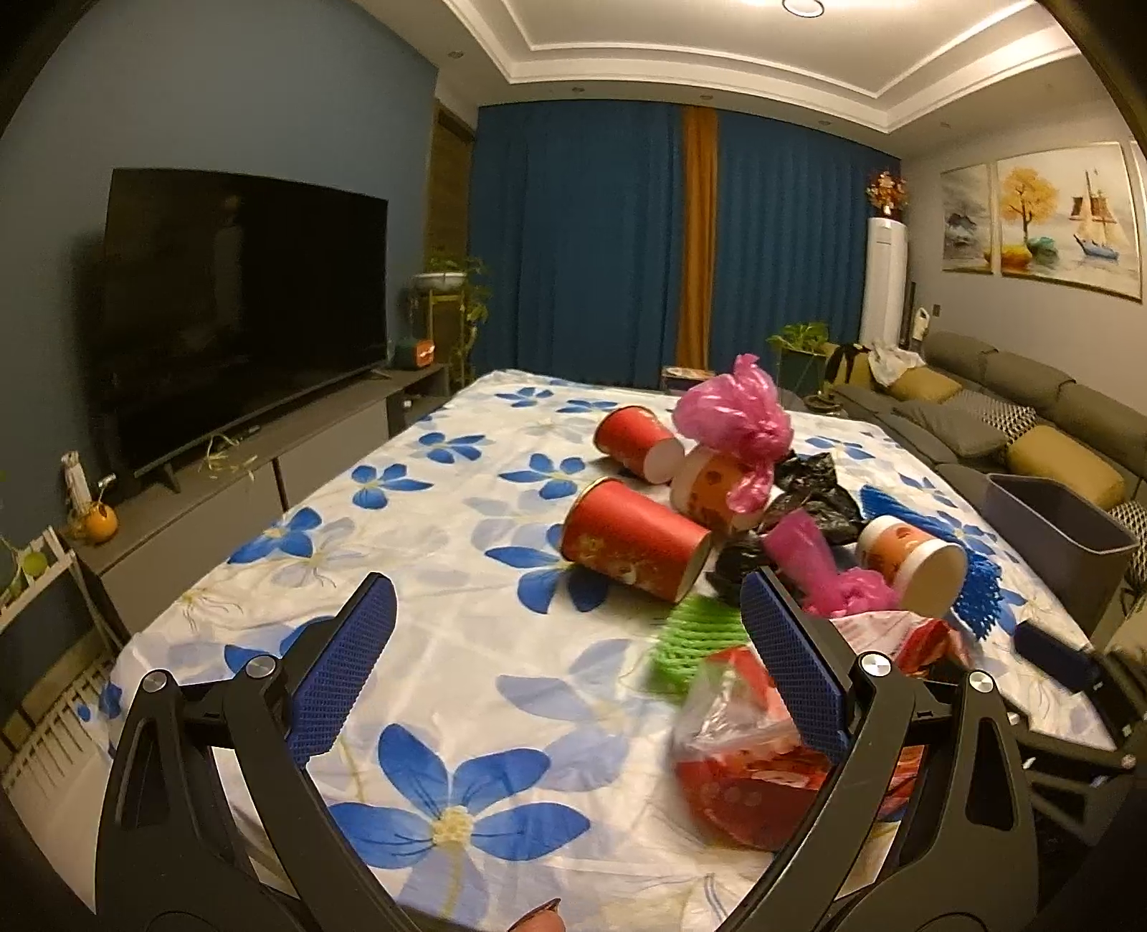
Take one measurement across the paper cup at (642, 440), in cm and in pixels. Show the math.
True size: about 6.0 cm
Opposite edges: (625, 467), (657, 418)
Apparent size = sqrt((657 - 625)^2 + (467 - 418)^2) = 59 px
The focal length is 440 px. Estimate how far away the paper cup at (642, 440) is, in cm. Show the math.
Distance from the camera = focal length * true size / apparent size = 440 * 6.0 / 59 = 44.7 cm
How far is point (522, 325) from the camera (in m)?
3.416
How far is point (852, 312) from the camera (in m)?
2.914
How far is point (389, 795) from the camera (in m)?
0.136
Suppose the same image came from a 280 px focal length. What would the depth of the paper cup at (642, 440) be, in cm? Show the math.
Distance from the camera = focal length * true size / apparent size = 280 * 6.0 / 59 = 28.5 cm
